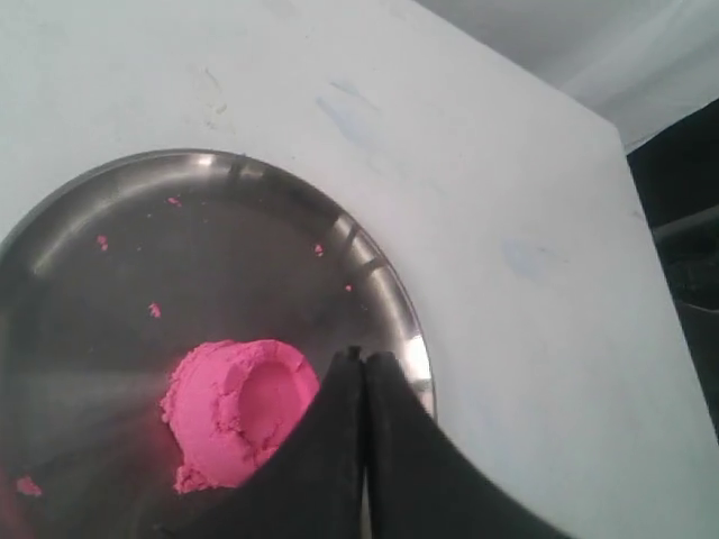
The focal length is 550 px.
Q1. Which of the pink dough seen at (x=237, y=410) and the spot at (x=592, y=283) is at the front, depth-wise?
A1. The pink dough seen at (x=237, y=410)

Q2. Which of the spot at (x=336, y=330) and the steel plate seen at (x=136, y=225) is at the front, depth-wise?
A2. The steel plate seen at (x=136, y=225)

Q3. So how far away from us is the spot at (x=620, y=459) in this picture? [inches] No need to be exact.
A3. 20 inches

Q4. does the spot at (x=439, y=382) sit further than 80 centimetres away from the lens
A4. No

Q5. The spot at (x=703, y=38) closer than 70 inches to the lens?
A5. Yes

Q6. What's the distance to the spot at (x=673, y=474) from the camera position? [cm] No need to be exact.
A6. 57 centimetres

